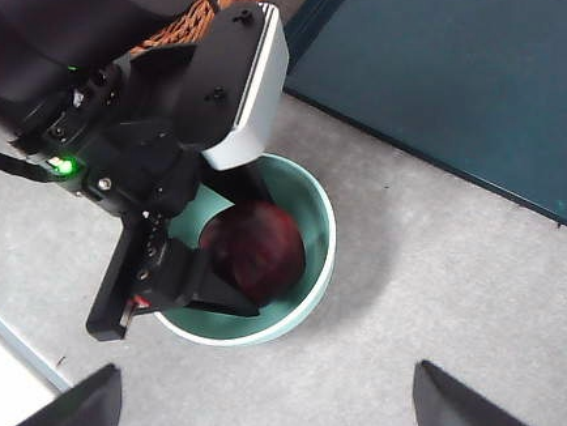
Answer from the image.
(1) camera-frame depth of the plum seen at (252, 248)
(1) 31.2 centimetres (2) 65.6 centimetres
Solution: (1)
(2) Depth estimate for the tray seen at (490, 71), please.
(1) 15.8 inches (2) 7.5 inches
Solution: (1)
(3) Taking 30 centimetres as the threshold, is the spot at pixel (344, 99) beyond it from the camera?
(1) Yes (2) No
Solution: (1)
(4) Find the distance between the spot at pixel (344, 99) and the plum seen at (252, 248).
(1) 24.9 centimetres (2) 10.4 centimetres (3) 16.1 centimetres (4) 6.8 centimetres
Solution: (3)
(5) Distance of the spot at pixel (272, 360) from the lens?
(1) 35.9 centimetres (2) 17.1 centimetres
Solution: (1)
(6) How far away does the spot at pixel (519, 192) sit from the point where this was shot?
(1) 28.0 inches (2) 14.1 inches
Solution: (2)
